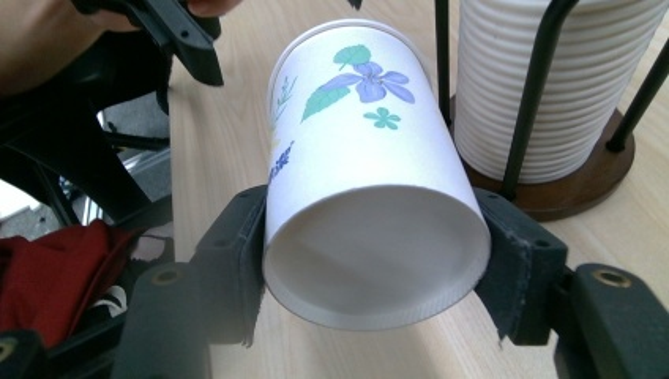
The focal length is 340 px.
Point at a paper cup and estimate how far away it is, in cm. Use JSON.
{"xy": [377, 237], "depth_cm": 6.5}
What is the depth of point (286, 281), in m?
0.071
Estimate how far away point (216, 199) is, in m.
0.254
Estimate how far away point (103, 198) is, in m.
0.464
